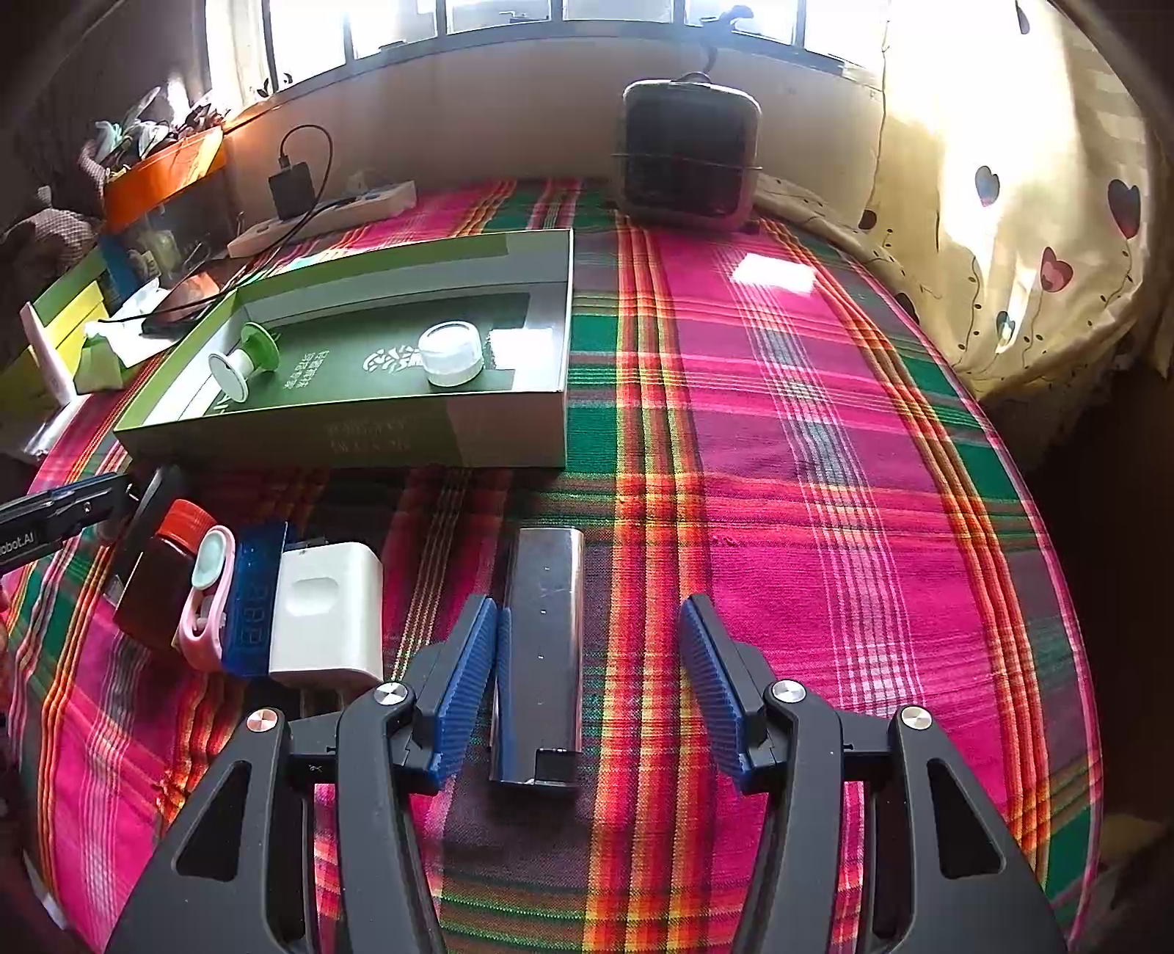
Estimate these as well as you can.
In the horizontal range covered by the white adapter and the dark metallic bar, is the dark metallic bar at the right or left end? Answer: right
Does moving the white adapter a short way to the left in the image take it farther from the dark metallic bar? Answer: yes
